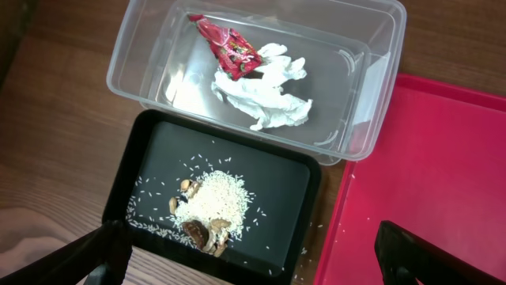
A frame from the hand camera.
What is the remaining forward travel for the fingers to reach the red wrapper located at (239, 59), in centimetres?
30.8 centimetres
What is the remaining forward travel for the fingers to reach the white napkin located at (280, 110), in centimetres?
26.5 centimetres
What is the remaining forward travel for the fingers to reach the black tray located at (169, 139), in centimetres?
28.4 centimetres
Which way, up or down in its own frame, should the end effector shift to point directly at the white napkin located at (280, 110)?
down
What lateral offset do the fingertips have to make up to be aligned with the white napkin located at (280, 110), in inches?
right: 1.4 inches
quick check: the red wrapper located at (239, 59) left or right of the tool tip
left
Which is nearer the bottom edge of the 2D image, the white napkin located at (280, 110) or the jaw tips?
the jaw tips
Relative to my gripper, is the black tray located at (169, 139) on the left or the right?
left
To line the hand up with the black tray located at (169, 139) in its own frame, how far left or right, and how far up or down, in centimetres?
left: 12.8 centimetres, down: 9.6 centimetres
